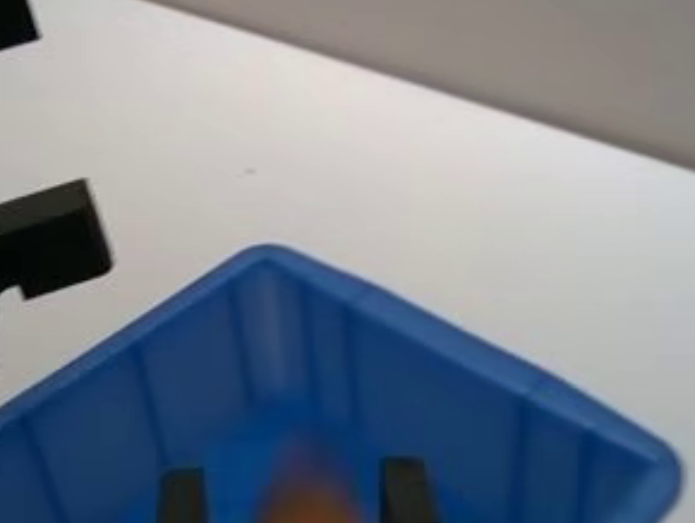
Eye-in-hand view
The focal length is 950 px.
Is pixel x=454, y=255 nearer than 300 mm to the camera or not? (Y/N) N.
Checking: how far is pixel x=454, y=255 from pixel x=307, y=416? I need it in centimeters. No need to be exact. Estimated: 13 cm.
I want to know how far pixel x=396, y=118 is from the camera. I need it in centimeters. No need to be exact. Roughly 59 cm.
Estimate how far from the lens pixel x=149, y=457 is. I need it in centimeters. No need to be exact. 35 cm.
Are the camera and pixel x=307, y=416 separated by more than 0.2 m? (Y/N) Y.
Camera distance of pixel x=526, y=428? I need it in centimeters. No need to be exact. Depth: 31 cm.
